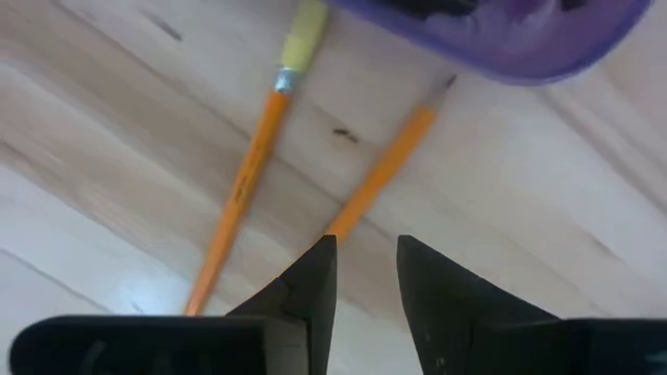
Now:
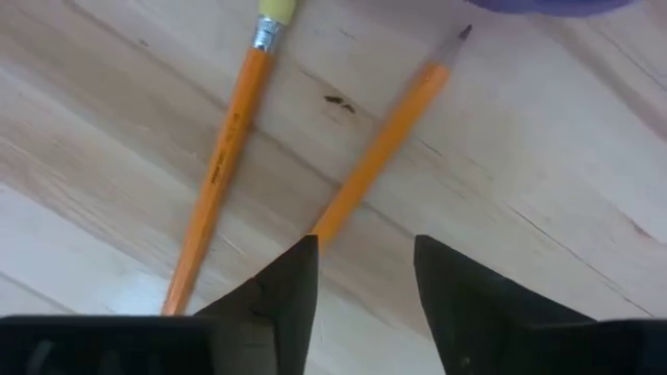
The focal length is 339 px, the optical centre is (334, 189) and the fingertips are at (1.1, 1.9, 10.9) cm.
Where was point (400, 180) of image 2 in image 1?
[395, 200]
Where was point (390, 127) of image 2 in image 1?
[387, 156]
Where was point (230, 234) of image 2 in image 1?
[246, 244]
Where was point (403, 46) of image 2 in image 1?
[399, 90]
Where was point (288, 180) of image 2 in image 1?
[299, 199]
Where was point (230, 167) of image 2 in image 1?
[252, 186]
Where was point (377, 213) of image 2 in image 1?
[375, 227]
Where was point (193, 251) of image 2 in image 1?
[216, 257]
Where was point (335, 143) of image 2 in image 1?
[340, 168]
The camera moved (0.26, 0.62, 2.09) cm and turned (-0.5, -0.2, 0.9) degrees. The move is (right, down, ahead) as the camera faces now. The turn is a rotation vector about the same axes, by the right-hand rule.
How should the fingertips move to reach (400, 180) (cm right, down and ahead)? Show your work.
Same point in image 1: (395, 200)
Lens distortion: small
Without the rotation = (395, 200) rotated by (0.5, 0.2, -0.9) degrees = (396, 196)
Parallax in y = 196 - 180 = 16 px
Pixels from centre = 196 - 189 = 7 px
Depth = (focal length * move down - pixels from centre * move ahead) / parallax = (339 * 0.62 - 7 * 2.09) / 16 = (210.18 - 14.63) / 16 = 195.55 / 16 = 12.2 cm
Right of the camera = (x - centre x) * depth / focal length = (400 - 334) * 12.2 / 339 = 2.4 cm
Down from the camera = (y - centre y) * depth / focal length = (180 - 189) * 12.2 / 339 = -0.3 cm
From the fingertips = (right, down, depth) - fingertips = (2.4, -0.3, 12.2) - (1.1, 1.9, 10.9) = (1.3, -2.2, 1.3) cm
Between the fingers? no
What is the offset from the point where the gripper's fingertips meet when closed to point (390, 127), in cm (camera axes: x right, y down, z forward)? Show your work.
Same point in image 1: (387, 156)
Lens distortion: small
Without the rotation = (387, 156) rotated by (0.5, 0.2, -0.9) degrees = (388, 152)
Parallax in y = 152 - 127 = 25 px
Pixels from centre = 152 - 189 = -37 px
Depth = (focal length * move down - pixels from centre * move ahead) / parallax = (339 * 0.62 - (-37) * 2.09) / 25 = (210.18 - (-77.33)) / 25 = 287.51 / 25 = 11.5 cm
Right of the camera = (x - centre x) * depth / focal length = (390 - 334) * 11.5 / 339 = 1.9 cm
Down from the camera = (y - centre y) * depth / focal length = (127 - 189) * 11.5 / 339 = -2.1 cm
From the fingertips = (right, down, depth) - fingertips = (1.9, -2.1, 11.5) - (1.1, 1.9, 10.9) = (0.8, -4.0, 0.6) cm
Between the fingers? no
